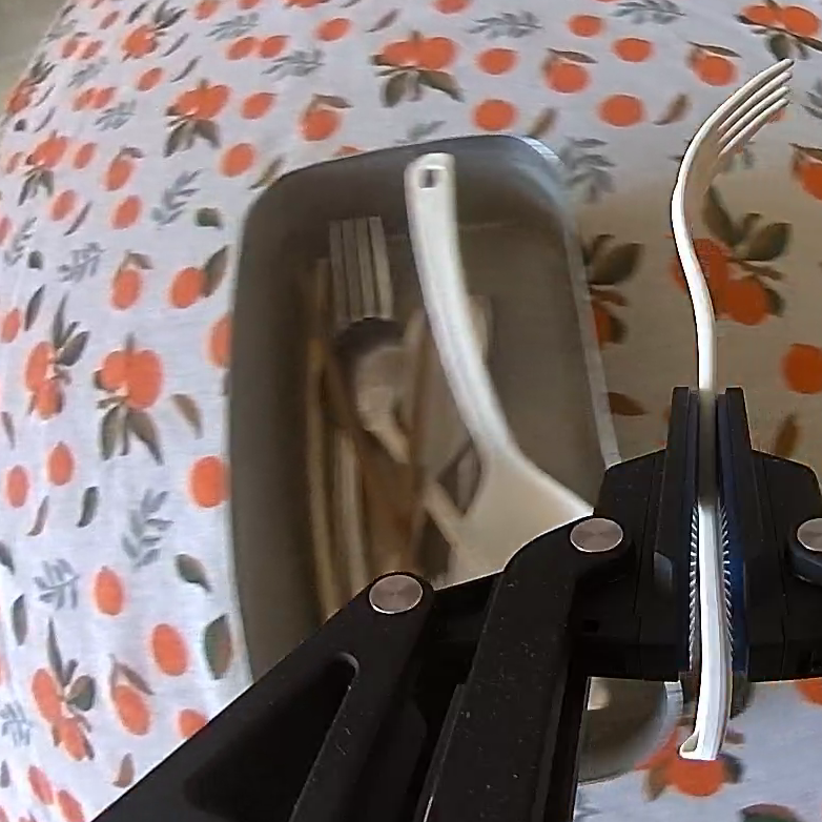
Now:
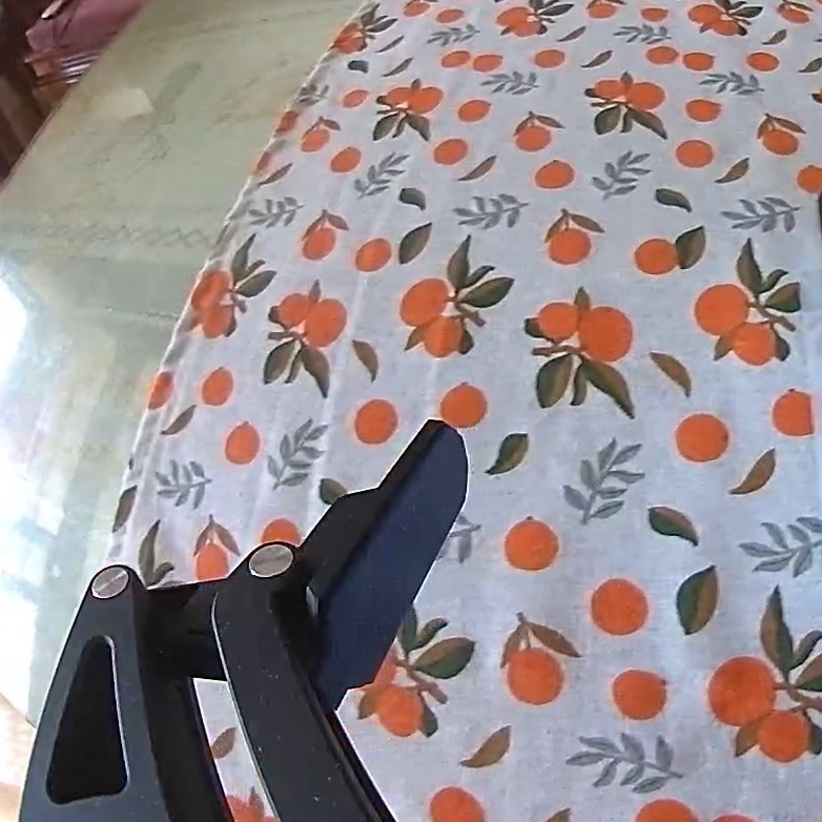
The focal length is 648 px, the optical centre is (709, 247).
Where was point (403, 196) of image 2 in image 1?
[30, 261]
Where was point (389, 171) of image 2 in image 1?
[24, 237]
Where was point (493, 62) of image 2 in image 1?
[108, 96]
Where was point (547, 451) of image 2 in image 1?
[109, 502]
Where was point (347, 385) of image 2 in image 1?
[1, 454]
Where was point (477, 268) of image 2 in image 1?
[69, 326]
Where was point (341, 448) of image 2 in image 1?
[2, 512]
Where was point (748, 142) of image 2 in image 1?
[290, 133]
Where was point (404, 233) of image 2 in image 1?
[28, 299]
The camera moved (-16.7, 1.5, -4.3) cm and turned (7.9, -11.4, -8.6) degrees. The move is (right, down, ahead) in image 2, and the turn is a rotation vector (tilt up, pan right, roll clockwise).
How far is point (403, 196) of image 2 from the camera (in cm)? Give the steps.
Match in image 1: (30, 261)
Lens distortion: too large to triangulate
Estimated depth ≈ 32.3 cm
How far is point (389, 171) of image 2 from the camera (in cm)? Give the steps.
Match in image 1: (24, 237)
Lens distortion: too large to triangulate
Estimated depth ≈ 33.4 cm
